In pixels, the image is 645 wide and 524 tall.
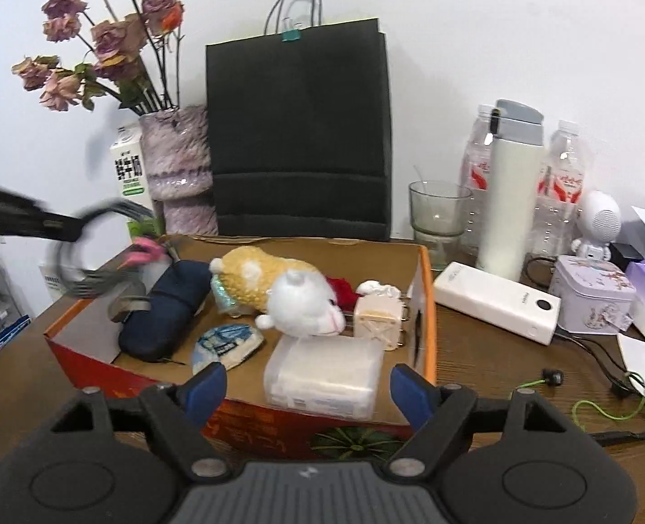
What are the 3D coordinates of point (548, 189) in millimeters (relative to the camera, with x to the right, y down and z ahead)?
(327, -111, 401)

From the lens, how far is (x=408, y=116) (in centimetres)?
45.9

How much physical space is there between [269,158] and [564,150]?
0.427m

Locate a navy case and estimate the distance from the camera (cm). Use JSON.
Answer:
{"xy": [164, 311], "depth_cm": 31.6}

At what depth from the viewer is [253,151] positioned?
43.8 cm

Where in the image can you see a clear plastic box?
(323, 374)

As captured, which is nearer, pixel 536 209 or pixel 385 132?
pixel 385 132

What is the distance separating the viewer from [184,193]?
19.10 inches

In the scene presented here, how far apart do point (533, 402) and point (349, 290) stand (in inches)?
10.84

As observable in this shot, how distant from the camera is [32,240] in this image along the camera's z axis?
2.927 feet

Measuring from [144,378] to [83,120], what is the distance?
2.470 ft

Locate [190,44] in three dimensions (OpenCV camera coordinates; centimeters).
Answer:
(-22.5, -38.9, 47.0)

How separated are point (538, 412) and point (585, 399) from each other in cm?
25.0

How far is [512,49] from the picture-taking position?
1.176ft

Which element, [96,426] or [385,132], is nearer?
[96,426]

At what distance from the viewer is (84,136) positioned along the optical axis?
2.079 ft

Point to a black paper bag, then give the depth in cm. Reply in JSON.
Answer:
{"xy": [300, 144], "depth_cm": 41.7}

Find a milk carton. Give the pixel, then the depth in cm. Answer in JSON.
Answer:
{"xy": [128, 166], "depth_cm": 51.4}

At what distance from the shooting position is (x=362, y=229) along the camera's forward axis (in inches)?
17.37

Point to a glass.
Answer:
[438, 211]

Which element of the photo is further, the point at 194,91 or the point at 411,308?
the point at 194,91

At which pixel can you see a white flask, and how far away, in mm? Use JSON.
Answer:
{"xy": [513, 189], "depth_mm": 329}

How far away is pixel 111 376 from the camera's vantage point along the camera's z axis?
0.208 metres
